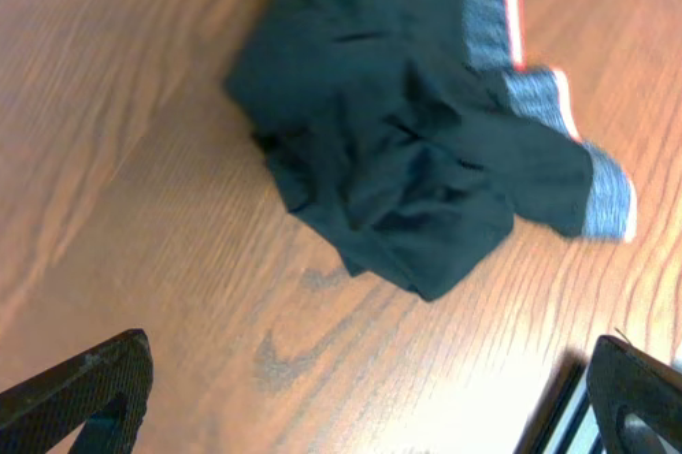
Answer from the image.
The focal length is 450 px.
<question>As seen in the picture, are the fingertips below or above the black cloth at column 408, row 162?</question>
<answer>below</answer>
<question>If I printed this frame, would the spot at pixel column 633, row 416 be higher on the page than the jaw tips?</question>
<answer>no</answer>
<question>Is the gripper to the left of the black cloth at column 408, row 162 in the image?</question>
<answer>yes</answer>
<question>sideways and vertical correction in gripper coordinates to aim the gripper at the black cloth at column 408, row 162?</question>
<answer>2.6 cm right, 3.2 cm down</answer>
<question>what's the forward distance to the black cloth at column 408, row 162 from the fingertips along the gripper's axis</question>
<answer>23.0 cm</answer>
